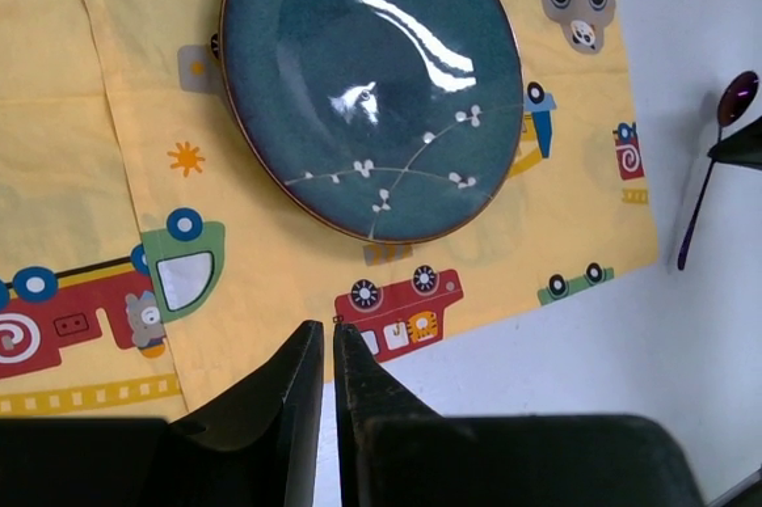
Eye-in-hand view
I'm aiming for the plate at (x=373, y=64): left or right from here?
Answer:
right
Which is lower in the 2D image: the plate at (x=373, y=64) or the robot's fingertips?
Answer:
the robot's fingertips
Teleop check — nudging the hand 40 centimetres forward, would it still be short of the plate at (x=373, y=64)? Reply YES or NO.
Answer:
NO
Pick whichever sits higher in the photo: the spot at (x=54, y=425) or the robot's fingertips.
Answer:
the robot's fingertips
